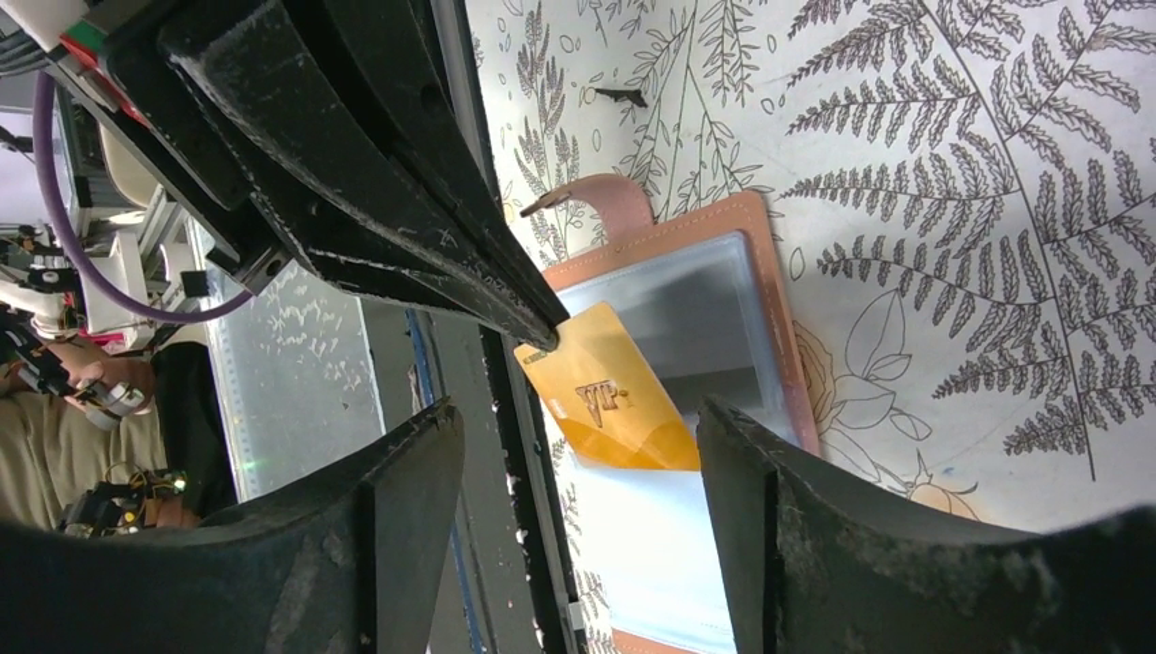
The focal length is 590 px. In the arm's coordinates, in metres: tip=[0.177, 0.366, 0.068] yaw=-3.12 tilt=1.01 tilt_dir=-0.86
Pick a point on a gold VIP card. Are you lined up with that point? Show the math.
Gold VIP card: at (596, 382)
Where the gripper would land if lowered straight down: (651, 385)
Gap right in the picture ≈ -0.020 m
Gap up in the picture ≈ -0.003 m
Picture right, in the arm's axes = (cos(yaw), sin(yaw)) = (cos(-3.12), sin(-3.12)) = (-1.000, -0.022)
Picture up, in the arm's axes = (-sin(yaw), cos(yaw)) = (0.022, -1.000)
Move = gap right × picture right + gap up × picture up = -0.020 × (-1.000, -0.022) + (-0.003) × (0.022, -1.000) = (0.020, 0.003) m
New position = tip + move = (0.177, 0.366) + (0.020, 0.003) = (0.197, 0.369) m
Length of the move = √(0.020² + 0.003²) = 0.02022 m
Lined up (within 0.02 m)? 0.02022 ≥ 0.02, so no
